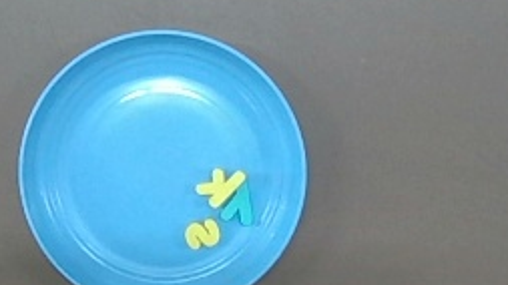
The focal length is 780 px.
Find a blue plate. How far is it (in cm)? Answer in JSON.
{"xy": [137, 123], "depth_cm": 54.9}
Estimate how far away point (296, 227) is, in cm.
56.2
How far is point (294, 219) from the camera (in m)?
0.53
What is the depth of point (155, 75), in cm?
54.3
